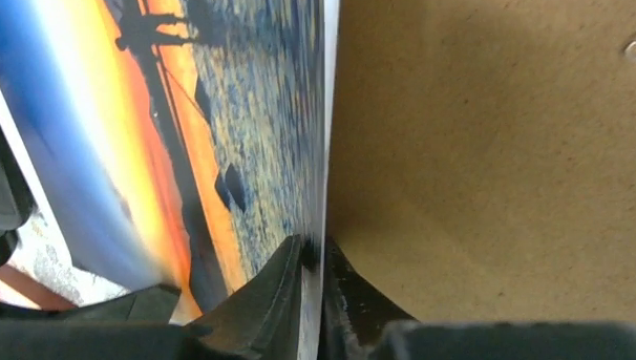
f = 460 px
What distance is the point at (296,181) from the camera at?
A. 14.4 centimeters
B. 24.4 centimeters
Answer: A. 14.4 centimeters
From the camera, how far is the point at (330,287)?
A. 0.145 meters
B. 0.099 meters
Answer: B. 0.099 meters
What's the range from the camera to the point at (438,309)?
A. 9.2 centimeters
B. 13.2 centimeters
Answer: B. 13.2 centimeters
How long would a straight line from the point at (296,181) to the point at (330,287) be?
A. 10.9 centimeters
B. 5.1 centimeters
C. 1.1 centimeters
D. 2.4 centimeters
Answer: B. 5.1 centimeters
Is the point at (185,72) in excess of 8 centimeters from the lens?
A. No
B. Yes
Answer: B. Yes
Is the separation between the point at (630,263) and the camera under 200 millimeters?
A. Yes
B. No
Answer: A. Yes
